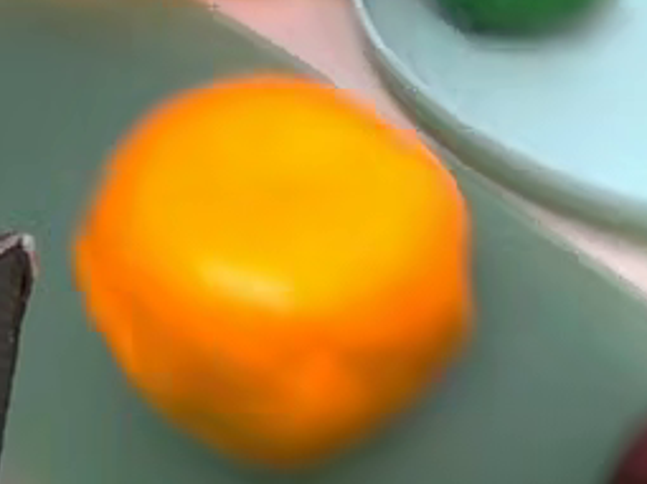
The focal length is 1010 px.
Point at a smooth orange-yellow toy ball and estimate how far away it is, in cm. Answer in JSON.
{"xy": [275, 274], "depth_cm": 16.4}
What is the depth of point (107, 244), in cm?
17.5
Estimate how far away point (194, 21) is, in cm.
30.2
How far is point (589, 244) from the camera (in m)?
0.248
